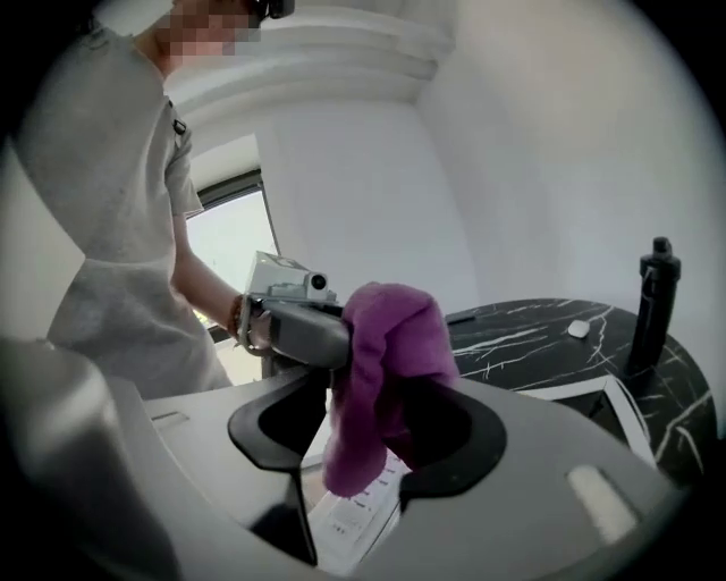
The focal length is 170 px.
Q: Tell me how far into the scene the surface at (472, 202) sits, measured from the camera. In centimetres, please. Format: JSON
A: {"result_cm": 88.1}
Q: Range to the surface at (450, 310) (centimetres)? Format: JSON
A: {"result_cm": 98.1}
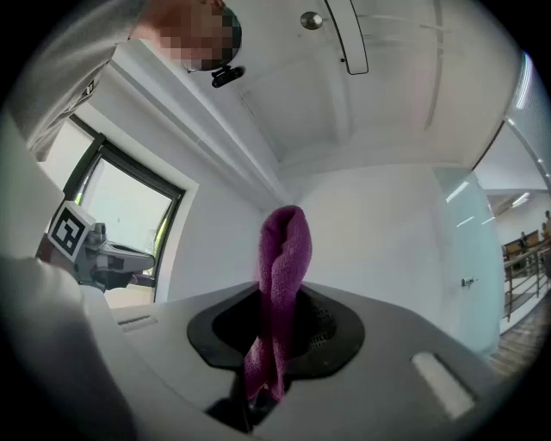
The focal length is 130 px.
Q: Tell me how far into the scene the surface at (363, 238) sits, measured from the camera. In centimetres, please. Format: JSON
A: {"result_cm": 123.7}
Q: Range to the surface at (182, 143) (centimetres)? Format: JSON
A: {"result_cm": 85.5}
